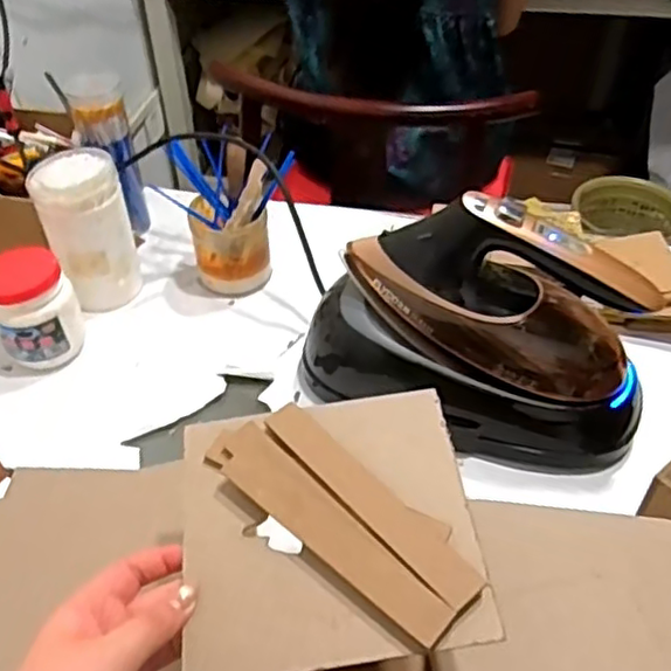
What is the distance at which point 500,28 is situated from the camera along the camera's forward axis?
129.8 cm

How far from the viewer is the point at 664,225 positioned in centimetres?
168.6

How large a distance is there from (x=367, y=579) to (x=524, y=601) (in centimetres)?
13.0

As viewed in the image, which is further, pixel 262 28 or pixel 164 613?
pixel 262 28

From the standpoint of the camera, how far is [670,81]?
1879mm

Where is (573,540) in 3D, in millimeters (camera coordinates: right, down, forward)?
(161, 139, 492)

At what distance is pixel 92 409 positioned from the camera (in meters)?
0.69

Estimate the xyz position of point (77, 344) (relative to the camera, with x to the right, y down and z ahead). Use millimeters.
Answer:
(-261, 9, 741)

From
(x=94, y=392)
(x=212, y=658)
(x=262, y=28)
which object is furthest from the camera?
(x=262, y=28)

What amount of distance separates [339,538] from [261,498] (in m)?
0.05

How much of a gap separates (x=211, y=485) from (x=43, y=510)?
0.20 metres

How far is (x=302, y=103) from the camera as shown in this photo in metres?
1.09

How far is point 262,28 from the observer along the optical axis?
186.7cm

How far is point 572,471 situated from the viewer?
2.059 ft

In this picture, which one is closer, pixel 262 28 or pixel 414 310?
pixel 414 310

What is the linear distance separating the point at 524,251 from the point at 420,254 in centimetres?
8.3

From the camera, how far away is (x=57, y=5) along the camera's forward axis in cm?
143.2

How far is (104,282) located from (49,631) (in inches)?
17.52

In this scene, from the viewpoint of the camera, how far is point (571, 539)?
19.41 inches

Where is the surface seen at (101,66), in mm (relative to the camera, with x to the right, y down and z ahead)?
(-531, -611, 1661)

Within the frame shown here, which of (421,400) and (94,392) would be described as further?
(94,392)

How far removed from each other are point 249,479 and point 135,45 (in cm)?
155.0

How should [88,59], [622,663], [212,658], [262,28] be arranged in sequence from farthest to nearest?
[262,28], [88,59], [622,663], [212,658]
